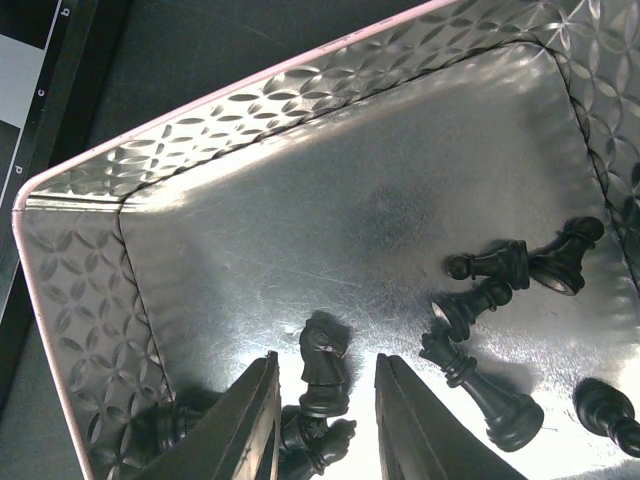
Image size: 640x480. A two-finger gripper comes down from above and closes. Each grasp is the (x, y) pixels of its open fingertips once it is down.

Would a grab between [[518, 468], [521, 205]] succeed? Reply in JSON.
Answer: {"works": true}

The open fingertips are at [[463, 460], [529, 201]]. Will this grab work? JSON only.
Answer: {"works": true}

